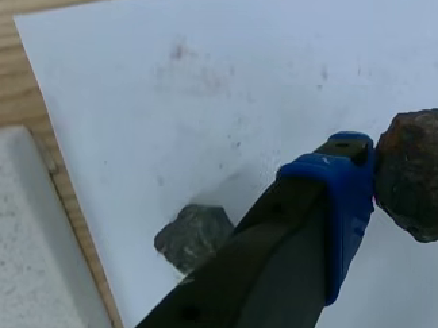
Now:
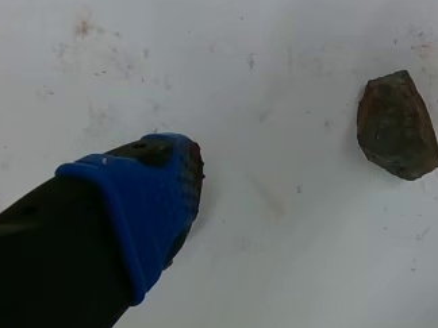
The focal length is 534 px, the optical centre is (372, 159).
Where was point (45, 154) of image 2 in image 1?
[139, 167]
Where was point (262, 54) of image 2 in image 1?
[334, 69]
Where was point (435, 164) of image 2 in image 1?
moved
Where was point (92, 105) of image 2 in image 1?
[183, 122]
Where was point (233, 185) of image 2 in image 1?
hidden
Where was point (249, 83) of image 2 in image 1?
[322, 95]
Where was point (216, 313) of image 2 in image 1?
hidden
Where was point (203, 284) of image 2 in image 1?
hidden
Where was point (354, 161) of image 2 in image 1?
hidden
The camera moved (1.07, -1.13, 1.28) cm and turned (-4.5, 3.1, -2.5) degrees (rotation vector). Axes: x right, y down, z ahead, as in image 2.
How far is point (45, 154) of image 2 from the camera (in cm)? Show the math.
In image 1: (139, 167)
Lens distortion: too large to triangulate
Estimated depth ≈ 14.4 cm
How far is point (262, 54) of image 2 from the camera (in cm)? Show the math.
In image 1: (334, 69)
Lens distortion: small
Corrected for the turn = (334, 69) rotated by (4.5, -3.1, 2.5) degrees = (309, 22)
Parallax in x = 309 - 262 = 47 px
Pixels from centre = 309 - 372 = -63 px
Depth = (focal length * move right - pixels from centre * move ahead) / parallax = (534 * 1.07 - (-63) * 1.28) / 47 = (571.38 - (-80.64)) / 47 = 652.02 / 47 = 13.9 cm
